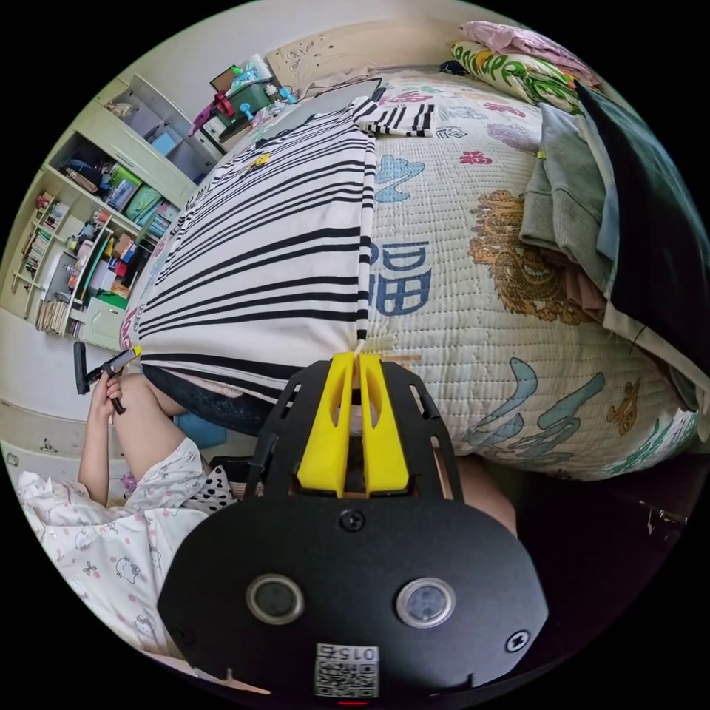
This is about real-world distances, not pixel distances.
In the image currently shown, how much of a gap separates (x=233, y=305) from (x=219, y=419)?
182 millimetres

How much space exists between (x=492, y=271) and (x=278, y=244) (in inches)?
11.50

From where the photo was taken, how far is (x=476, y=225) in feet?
0.67

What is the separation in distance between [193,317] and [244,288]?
0.466 ft

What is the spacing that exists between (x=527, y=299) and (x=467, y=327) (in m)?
0.08

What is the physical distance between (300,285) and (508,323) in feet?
0.79

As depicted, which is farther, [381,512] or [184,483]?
[184,483]

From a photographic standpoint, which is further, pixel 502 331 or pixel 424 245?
pixel 424 245

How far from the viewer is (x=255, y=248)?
0.29 m

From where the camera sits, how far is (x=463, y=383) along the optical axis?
187mm

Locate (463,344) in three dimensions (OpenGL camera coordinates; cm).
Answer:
(10.4, 1.8, -18.8)

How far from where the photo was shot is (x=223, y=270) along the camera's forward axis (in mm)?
312

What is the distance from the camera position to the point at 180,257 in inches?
16.75

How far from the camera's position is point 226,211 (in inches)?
14.96

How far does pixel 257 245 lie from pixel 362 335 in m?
0.25

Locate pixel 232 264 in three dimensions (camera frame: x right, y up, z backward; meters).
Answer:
(-0.217, 0.171, -0.306)

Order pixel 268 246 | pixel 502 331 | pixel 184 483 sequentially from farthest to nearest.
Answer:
pixel 184 483 → pixel 268 246 → pixel 502 331

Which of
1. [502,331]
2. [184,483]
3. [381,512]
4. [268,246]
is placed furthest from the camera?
[184,483]

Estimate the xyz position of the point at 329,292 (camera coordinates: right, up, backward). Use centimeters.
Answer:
(-3.2, 8.2, -23.7)

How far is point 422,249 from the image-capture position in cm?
22.3

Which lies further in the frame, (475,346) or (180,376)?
(180,376)

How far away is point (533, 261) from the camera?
0.17m

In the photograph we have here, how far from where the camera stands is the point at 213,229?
0.38 metres
